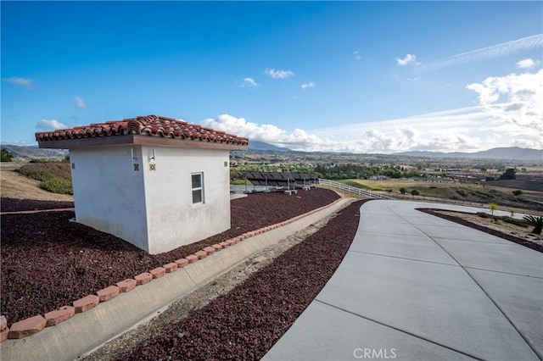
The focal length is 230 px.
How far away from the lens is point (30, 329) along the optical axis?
9.02ft

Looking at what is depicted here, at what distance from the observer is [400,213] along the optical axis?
12.7 m

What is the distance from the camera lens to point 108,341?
3.01 m

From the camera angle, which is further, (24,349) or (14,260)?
(14,260)

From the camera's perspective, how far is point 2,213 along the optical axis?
613cm

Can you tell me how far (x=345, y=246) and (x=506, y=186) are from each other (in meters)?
64.6

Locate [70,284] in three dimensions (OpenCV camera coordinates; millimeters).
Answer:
(-3086, 1599, 3613)

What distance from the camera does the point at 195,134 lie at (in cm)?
552

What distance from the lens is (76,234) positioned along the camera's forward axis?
5.30 metres

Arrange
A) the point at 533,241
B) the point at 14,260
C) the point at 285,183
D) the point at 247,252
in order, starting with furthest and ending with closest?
1. the point at 285,183
2. the point at 533,241
3. the point at 247,252
4. the point at 14,260

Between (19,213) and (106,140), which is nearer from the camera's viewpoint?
(106,140)

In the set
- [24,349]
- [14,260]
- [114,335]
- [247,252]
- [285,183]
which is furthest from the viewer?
[285,183]

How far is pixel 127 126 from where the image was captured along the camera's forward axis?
14.4 ft

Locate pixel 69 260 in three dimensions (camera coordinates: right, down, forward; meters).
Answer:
(-3.63, 1.44, 4.21)

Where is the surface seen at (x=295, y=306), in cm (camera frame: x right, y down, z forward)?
(37, 190, 355)

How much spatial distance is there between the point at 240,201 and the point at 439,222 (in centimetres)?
888

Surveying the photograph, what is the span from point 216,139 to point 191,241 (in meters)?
2.68

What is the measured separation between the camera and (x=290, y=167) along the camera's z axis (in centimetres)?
7600

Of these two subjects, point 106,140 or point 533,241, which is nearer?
point 106,140

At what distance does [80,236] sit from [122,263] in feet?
5.52

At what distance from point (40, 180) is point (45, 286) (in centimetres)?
1574

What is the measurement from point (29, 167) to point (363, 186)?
42.0 meters

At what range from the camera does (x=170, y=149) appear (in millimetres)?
5293
